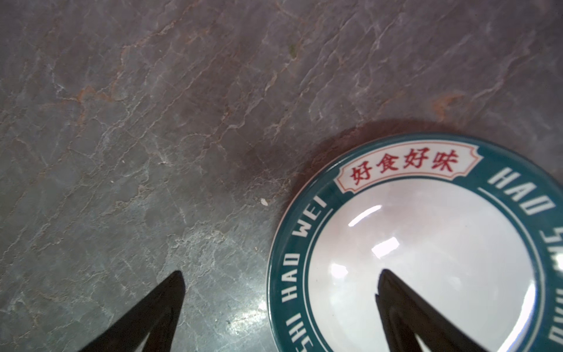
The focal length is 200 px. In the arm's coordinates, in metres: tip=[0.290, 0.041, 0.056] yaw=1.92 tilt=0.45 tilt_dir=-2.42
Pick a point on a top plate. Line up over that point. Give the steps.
Top plate: pixel (435, 207)
Where the gripper would land: (284, 253)
Gap right in the picture ≈ 0.094 m
Gap up in the picture ≈ 0.027 m
Picture right, in the arm's axes = (cos(yaw), sin(yaw)) = (cos(1.92), sin(1.92)) = (-0.342, 0.940)
Picture up, in the arm's axes = (-sin(yaw), cos(yaw)) = (-0.940, -0.342)
Move = gap right × picture right + gap up × picture up = 0.094 × (-0.342, 0.940) + 0.027 × (-0.940, -0.342) = (-0.058, 0.079) m
Target = tip + move = (0.290, 0.041) + (-0.058, 0.079) = (0.232, 0.120) m
Distance to move = √((-0.058)² + 0.079²) = 0.098 m
Lined up before the move (within 0.02 m)? 0.098 ≥ 0.02, so no
